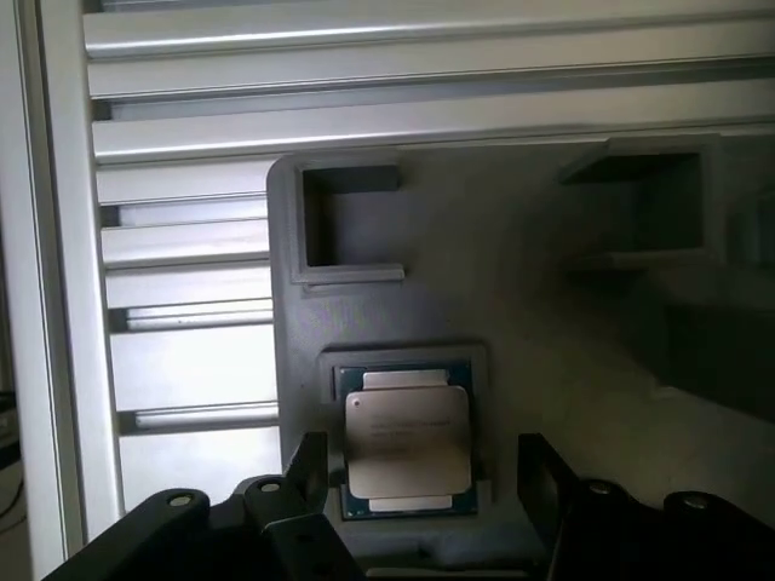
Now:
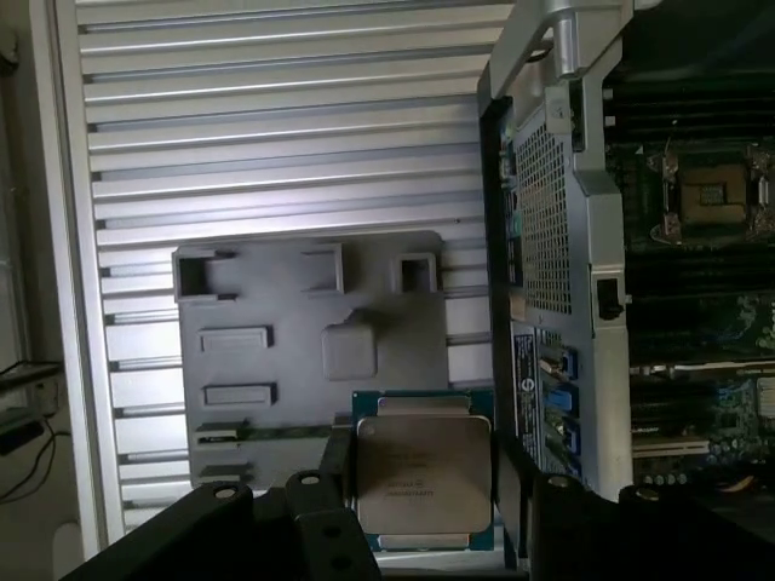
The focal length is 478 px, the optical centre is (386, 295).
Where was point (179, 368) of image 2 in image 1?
[269, 431]
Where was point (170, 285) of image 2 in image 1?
[250, 247]
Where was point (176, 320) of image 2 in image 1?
[262, 325]
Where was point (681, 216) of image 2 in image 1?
out of view
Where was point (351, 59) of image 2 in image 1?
out of view
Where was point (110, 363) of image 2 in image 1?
[117, 417]
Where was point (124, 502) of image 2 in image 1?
out of view
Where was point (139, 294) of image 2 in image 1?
[182, 268]
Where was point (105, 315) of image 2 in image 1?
[108, 312]
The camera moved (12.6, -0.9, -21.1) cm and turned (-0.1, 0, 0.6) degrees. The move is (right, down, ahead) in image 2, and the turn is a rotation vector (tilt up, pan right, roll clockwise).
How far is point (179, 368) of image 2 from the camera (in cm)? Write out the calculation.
In image 1: (269, 431)
Lens distortion: small
Corrected for the turn = (269, 431) rotated by (0.1, 0, -0.6) degrees = (270, 431)
Disparity in x = 270 - 179 = 91 px
Pixels from centre = 270 - 386 = -116 px
Depth = (focal length * move right - pixels from centre * move ahead) / disparity = (478 * 12.6 - (-116) * (-21.1)) / 91 = (6022.8 - 2447.6) / 91 = 3575.2 / 91 = 39.3 cm
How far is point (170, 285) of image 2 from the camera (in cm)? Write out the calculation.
In image 1: (250, 247)
Lens distortion: small
Corrected for the turn = (250, 247) rotated by (0.1, 0, -0.6) degrees = (249, 248)
Disparity in x = 249 - 170 = 79 px
Pixels from centre = 249 - 386 = -137 px
Depth = (focal length * move right - pixels from centre * move ahead) / disparity = (478 * 12.6 - (-137) * (-21.1)) / 79 = (6022.8 - 2890.7) / 79 = 3132.1 / 79 = 39.6 cm
